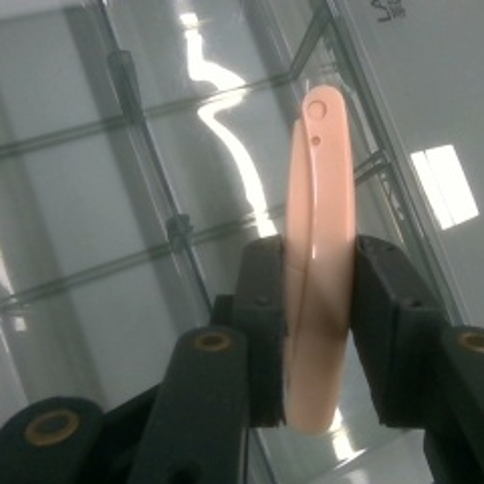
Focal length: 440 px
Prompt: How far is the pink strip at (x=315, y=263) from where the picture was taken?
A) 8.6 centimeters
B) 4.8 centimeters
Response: A

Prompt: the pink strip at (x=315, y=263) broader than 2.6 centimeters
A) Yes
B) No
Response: B

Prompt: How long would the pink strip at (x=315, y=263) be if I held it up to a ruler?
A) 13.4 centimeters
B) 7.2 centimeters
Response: B

